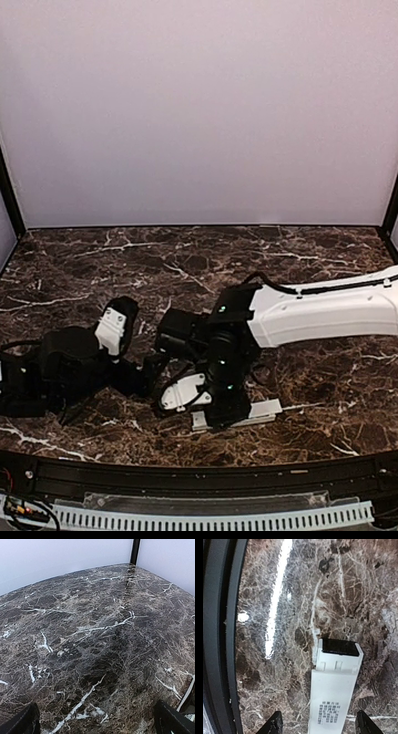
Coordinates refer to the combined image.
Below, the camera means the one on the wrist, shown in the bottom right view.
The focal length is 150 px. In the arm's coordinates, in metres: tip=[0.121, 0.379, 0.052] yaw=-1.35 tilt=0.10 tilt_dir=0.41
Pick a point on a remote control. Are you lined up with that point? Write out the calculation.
Remote control: at (334, 685)
Going straight down, the gripper lands at: (319, 708)
Offset right in the image ≈ 0.009 m
Offset up in the image ≈ 0.022 m
Image right, in the arm's axes = (cos(yaw), sin(yaw)) = (cos(-1.35), sin(-1.35)) = (0.219, -0.976)
Image up, in the arm's axes = (-sin(yaw), cos(yaw)) = (0.976, 0.219)
Move = offset right × image right + offset up × image up = 0.009 × (0.219, -0.976) + 0.022 × (0.976, 0.219) = (0.023, -0.004) m
New position = tip + move = (0.121, 0.379) + (0.023, -0.004) = (0.144, 0.375) m
Distance to move = √(0.023² + (-0.004)²) = 0.023 m
Lined up (within 0.02 m)? 0.023 ≥ 0.02, so no
